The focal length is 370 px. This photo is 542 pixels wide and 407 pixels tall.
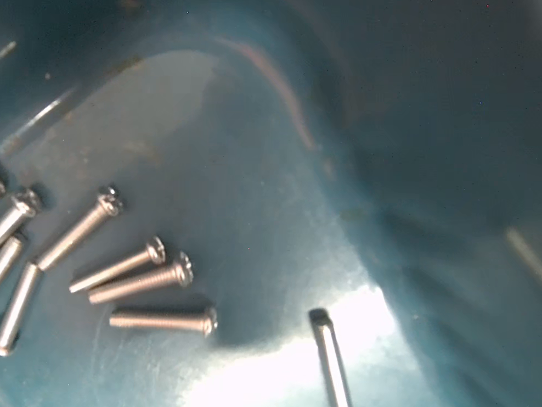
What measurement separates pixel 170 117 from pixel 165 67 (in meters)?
0.012

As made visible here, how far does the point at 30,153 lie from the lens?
0.098m

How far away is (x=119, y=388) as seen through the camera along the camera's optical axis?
115mm

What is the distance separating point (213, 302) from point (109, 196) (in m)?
0.044

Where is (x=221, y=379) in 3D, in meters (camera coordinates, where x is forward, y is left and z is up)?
(0.117, 0.016, -0.054)

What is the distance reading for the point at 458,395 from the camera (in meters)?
0.120

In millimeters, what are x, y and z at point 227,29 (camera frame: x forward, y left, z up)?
(98, 12, 40)

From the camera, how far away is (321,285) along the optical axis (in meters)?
0.114

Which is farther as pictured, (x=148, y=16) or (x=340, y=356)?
(x=340, y=356)

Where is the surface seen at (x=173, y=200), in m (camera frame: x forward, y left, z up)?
(0.106, 0.029, 0.001)

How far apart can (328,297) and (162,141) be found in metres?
0.064

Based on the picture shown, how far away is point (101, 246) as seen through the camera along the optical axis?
106 millimetres

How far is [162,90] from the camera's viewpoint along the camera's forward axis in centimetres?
9.9

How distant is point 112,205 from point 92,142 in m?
0.018

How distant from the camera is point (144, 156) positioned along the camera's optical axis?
102mm

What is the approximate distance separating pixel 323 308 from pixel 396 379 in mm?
31

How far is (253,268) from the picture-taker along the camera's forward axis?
0.112 metres

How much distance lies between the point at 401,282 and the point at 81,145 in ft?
0.322

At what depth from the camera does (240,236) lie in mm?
109
